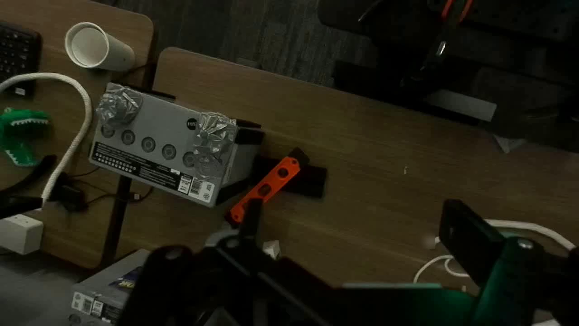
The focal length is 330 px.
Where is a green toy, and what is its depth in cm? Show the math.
Location: (18, 117)
Opposite edges: (21, 166), (26, 109)
Size in the image = sqrt((26 - 21)^2 + (166 - 109)^2) = 57 px
True size ≈ 13.3 cm
Distance = focal length * true size / size in the image = 330 * 13.3 / 57 = 77.0 cm
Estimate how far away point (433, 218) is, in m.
0.680
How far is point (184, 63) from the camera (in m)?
0.742
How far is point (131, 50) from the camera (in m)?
0.741
